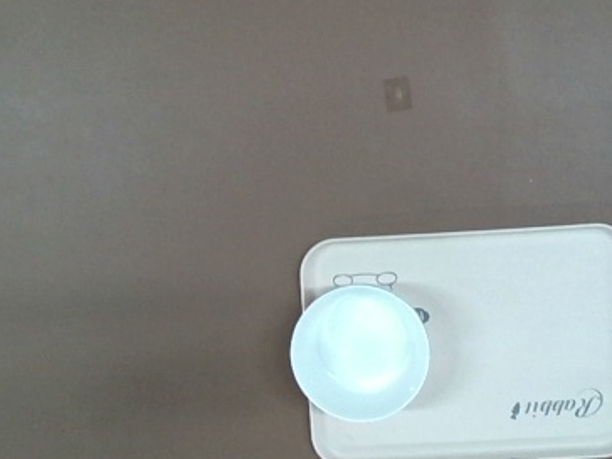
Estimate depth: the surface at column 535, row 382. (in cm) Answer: 59.5
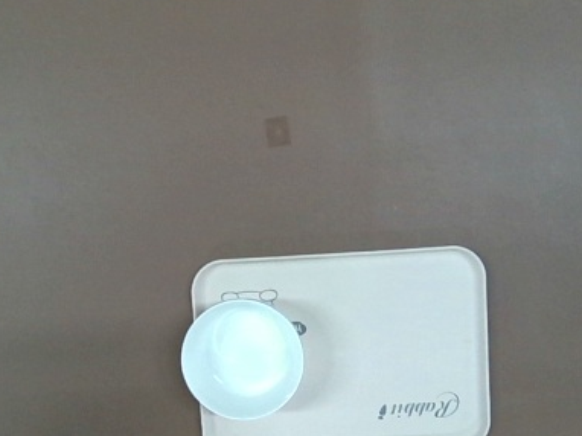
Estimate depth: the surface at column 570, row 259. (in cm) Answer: 62.0
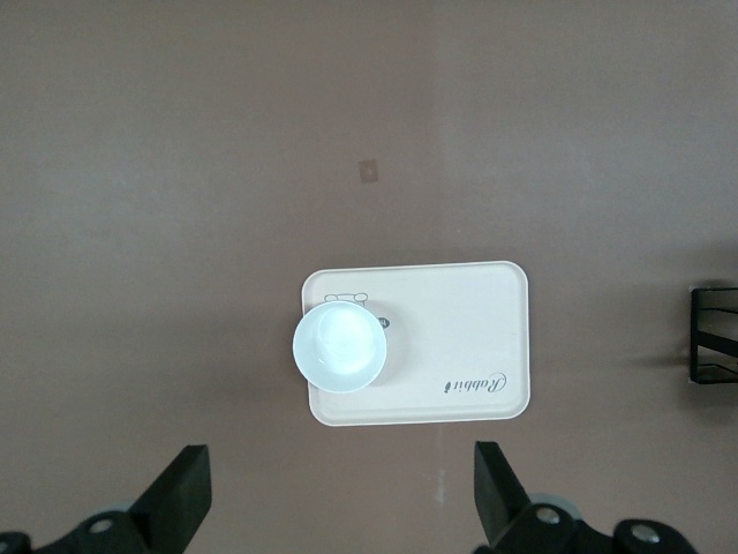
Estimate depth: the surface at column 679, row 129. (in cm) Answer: 58.3
